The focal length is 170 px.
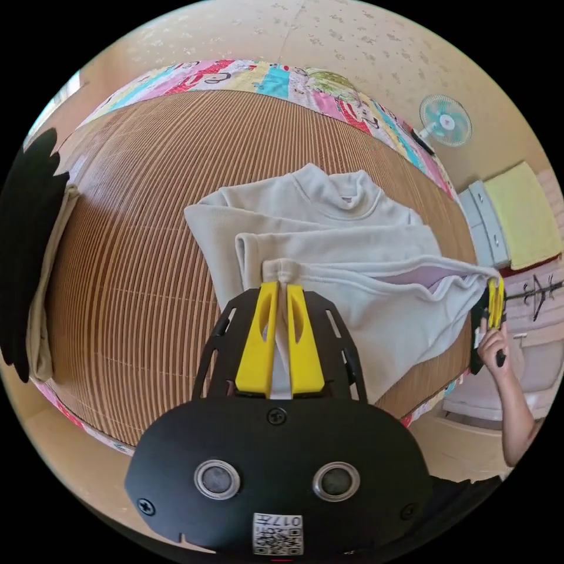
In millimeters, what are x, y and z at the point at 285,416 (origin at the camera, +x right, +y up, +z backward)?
(0, -44, -46)

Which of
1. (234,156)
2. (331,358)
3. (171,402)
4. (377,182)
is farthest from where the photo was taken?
(377,182)

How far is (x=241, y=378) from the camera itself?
0.063m

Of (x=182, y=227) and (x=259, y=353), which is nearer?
(x=259, y=353)

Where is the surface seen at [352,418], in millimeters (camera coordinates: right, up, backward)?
(24, -46, -44)

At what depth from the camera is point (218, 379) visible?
0.201ft

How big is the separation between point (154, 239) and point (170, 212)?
0.045 metres

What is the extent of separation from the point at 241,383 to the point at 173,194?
26.8 centimetres

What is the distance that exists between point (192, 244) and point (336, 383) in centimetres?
21.6

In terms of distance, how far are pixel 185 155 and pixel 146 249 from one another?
18.4cm

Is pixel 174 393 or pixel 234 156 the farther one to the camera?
pixel 234 156

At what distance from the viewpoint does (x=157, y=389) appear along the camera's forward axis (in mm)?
151

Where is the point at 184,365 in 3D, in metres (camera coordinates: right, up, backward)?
(-0.123, -0.096, -0.168)

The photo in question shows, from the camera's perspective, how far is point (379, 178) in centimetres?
33.1

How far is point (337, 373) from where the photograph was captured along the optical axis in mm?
66

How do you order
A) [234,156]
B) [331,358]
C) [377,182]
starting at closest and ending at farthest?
[331,358], [234,156], [377,182]

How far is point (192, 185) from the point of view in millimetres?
203

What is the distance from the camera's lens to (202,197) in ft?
0.666

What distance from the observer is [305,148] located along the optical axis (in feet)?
0.908

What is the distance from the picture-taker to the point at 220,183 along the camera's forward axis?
21.3 centimetres

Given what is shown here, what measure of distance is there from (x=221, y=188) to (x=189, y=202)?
0.051 meters

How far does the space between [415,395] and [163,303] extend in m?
0.513

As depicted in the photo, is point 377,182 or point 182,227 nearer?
point 182,227
